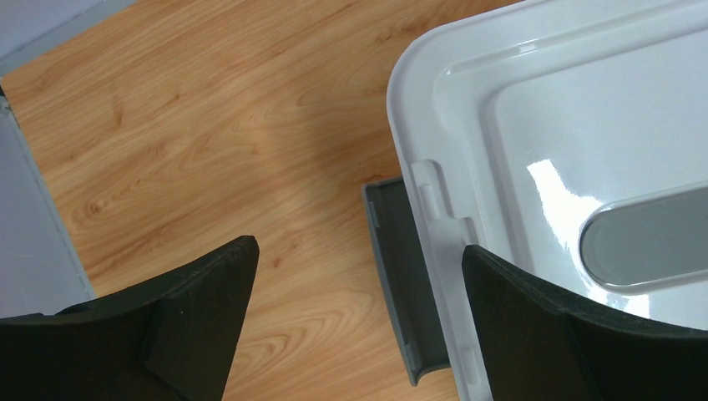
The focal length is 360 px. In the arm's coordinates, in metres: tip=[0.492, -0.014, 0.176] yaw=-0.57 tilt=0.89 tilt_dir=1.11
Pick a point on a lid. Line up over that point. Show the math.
Lid: at (549, 116)
Spot straight below the gripper: (368, 241)
Gap right in the image ≈ 0.076 m
Gap up in the image ≈ 0.054 m
Image right, in the arm's axes = (cos(yaw), sin(yaw)) = (cos(-0.57), sin(-0.57)) = (0.842, -0.540)
Image up, in the arm's axes = (-sin(yaw), cos(yaw)) = (0.540, 0.842)
Move = gap right × image right + gap up × image up = 0.076 × (0.842, -0.540) + 0.054 × (0.540, 0.842) = (0.093, 0.004) m
Goal = tip + move = (0.492, -0.014) + (0.093, 0.004) = (0.585, -0.010) m
Length of the move = √(0.093² + 0.004²) = 0.093 m
Lined up already (within 0.02 m)? 0.093 ≥ 0.02, so no
